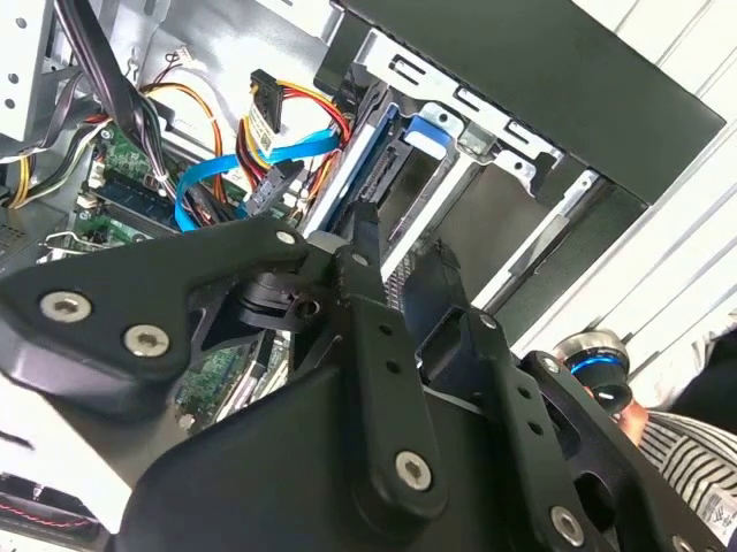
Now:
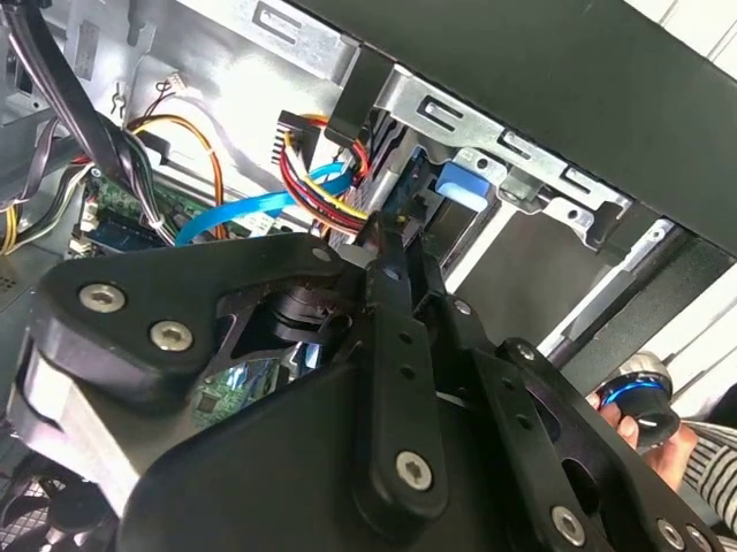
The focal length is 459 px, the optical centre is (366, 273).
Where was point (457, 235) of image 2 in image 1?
[422, 183]
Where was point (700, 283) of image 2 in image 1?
[619, 226]
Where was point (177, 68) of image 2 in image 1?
[185, 42]
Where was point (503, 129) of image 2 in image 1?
[458, 85]
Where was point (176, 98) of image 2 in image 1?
[183, 69]
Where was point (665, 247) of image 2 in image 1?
[591, 195]
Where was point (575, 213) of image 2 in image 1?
[520, 165]
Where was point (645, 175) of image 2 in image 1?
[571, 129]
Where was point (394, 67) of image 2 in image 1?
[371, 29]
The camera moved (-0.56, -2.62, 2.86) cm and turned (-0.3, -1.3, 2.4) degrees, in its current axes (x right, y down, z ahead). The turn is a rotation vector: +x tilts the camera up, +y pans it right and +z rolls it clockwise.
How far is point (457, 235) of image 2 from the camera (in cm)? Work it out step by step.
In image 1: (422, 183)
Lens distortion: small
With the camera's turn undone = (422, 183) rotated by (0.3, 1.3, -2.4) degrees = (429, 178)
Disparity in y = 178 − 235 = -57 px
Pixels from centre = 178 − 273 = -95 px
Depth = (focal length × move down − pixels from centre × move ahead) / disparity = (459 × (-2.62) − (-95) × 2.86) / (-57) = (-1202.58 − (-271.7)) / (-57) = -930.88 / (-57) = 16.3 cm
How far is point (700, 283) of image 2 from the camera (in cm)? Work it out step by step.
In image 1: (619, 226)
Lens distortion: small
With the camera's turn undone = (619, 226) rotated by (0.3, 1.3, -2.4) degrees = (631, 212)
Disparity in y = 212 − 283 = -71 px
Pixels from centre = 212 − 273 = -61 px
Depth = (focal length × move down − pixels from centre × move ahead) / disparity = (459 × (-2.62) − (-61) × 2.86) / (-71) = (-1202.58 − (-174.46)) / (-71) = -1028.12 / (-71) = 14.5 cm
